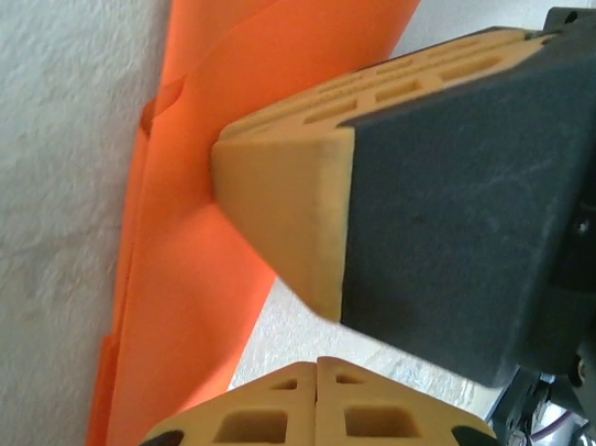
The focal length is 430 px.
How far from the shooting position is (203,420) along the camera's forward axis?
0.221 ft

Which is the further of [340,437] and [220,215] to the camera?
[220,215]

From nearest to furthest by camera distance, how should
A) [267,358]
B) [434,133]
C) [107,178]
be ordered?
[434,133] < [107,178] < [267,358]

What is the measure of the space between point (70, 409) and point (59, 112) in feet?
0.183

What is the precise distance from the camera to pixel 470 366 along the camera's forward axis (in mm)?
76

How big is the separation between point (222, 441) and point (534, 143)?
0.208 ft

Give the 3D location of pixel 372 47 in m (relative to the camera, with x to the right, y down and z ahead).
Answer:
(0.021, -0.049, 0.118)

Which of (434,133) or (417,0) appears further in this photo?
(417,0)

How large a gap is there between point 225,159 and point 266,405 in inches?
1.80

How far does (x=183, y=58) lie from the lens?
3.23 inches

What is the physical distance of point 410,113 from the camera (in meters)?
0.058

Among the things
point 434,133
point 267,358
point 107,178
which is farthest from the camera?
point 267,358

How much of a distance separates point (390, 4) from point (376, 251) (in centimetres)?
8.4

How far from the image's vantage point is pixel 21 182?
0.228 ft

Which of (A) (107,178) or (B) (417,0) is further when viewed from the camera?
(B) (417,0)

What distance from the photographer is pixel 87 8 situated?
0.231 ft

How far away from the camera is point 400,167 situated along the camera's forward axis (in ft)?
0.202

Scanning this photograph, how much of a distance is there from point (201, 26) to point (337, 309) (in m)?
0.060

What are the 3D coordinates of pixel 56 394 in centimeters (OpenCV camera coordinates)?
(-4.5, 3.2, 8.1)

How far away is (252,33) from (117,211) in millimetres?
46

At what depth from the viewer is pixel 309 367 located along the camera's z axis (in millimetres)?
86

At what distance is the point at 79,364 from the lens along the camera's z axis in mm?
83

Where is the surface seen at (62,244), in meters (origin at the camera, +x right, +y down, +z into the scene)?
(-0.041, 0.004, 0.076)
